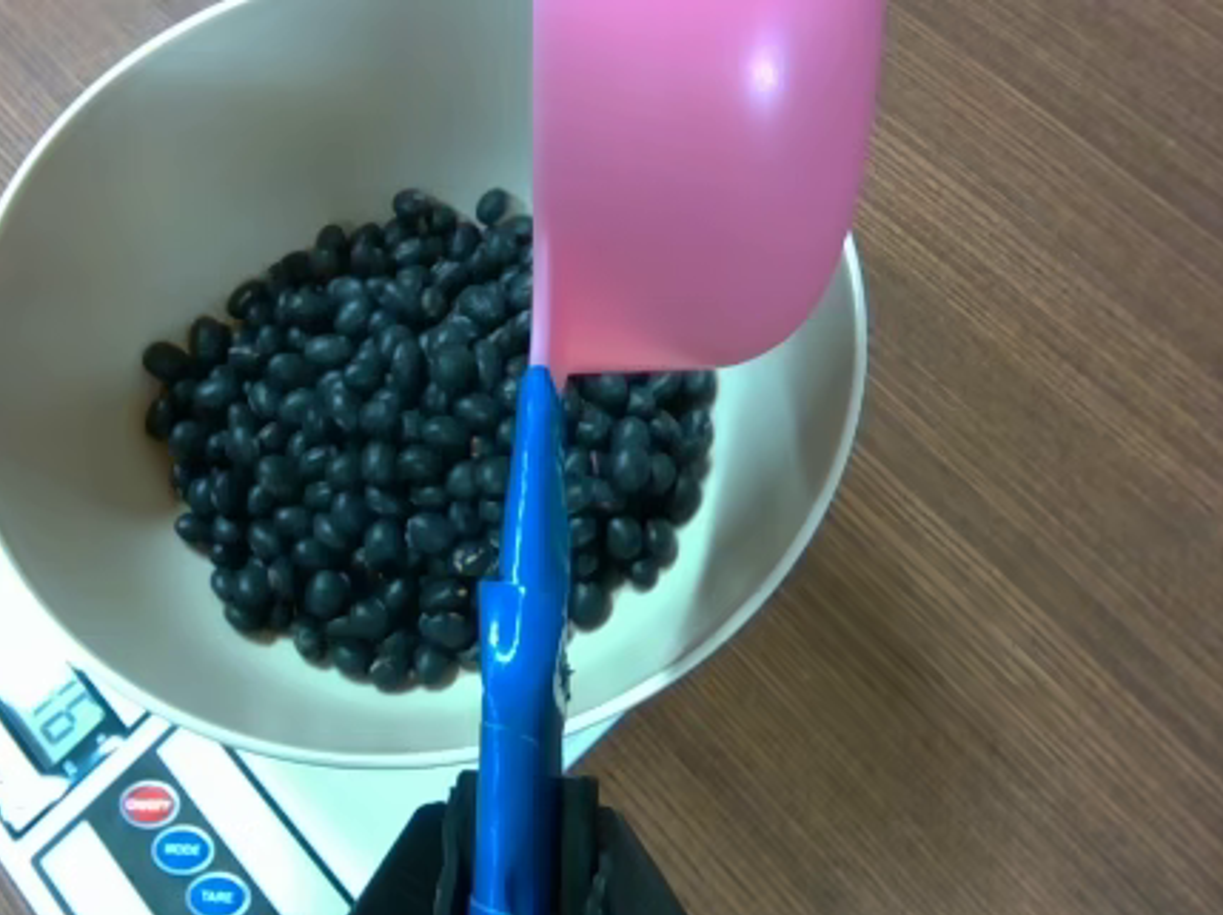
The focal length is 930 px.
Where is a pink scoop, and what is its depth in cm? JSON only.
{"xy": [699, 95], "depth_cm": 10.0}
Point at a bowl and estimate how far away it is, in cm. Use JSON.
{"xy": [300, 104], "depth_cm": 21.6}
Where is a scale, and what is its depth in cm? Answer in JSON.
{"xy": [186, 850], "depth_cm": 22.0}
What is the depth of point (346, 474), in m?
0.20
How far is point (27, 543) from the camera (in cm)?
16.5
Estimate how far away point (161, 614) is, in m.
0.19
